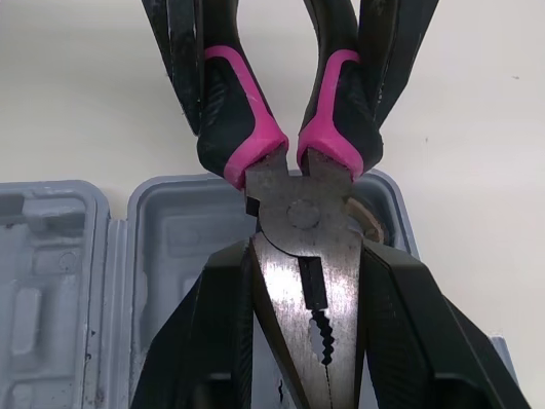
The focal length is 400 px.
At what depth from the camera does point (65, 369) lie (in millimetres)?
146

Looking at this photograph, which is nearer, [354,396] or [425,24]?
[354,396]

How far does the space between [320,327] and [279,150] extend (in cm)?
4.3

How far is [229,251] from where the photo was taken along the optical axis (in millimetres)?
83

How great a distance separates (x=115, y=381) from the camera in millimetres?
139

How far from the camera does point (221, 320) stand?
0.212ft

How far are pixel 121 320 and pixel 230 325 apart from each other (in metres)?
0.100

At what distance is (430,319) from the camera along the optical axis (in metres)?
0.063

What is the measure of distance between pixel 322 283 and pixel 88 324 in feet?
0.337

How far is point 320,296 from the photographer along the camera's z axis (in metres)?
0.081

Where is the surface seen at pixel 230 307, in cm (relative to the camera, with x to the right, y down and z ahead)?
(-0.7, 1.7, 6.6)

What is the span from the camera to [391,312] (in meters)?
0.070

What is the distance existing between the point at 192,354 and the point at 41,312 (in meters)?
0.121

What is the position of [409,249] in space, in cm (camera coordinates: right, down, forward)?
(5.7, 1.9, 16.8)

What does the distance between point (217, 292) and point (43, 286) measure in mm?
121

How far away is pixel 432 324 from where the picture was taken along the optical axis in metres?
0.062

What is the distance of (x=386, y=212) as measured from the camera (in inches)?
7.07

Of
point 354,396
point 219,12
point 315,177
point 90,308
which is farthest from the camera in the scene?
point 90,308

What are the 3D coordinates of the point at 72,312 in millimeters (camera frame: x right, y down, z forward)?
(-78, 42, 155)

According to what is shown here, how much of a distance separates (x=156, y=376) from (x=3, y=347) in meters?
0.123

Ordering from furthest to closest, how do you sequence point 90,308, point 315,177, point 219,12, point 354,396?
point 90,308 > point 219,12 > point 315,177 > point 354,396

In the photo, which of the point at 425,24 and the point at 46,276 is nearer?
the point at 425,24

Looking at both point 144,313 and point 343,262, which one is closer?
point 343,262
